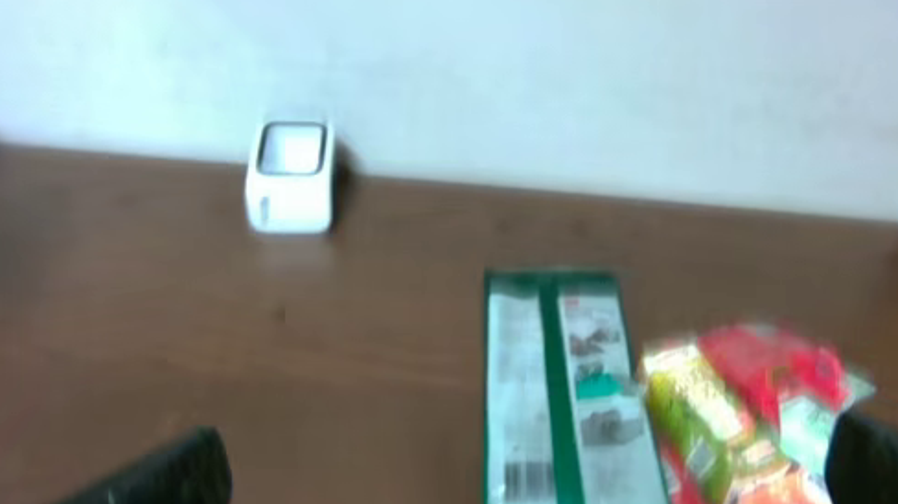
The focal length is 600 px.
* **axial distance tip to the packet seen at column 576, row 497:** 24.4 centimeters
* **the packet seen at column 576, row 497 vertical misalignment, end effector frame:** 26.6 centimeters down
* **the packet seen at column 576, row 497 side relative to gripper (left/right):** right
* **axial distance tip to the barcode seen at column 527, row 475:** 25.9 centimeters
